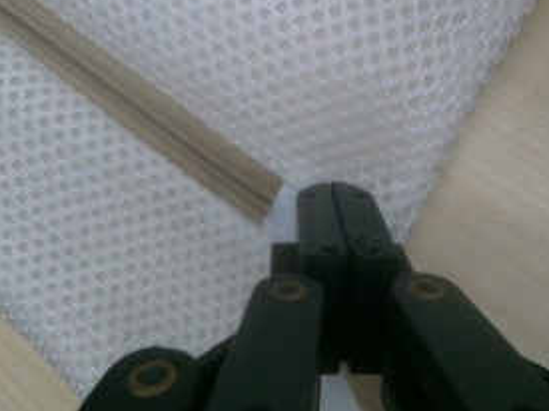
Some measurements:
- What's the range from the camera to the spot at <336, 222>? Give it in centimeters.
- 7.9 centimeters
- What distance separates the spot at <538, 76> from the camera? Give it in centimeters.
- 10.5 centimeters
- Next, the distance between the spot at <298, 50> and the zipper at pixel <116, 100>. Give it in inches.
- 1.8 inches
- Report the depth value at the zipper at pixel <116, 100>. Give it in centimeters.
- 10.6 centimeters
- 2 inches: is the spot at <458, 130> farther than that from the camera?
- yes
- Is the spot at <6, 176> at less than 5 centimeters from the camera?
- no
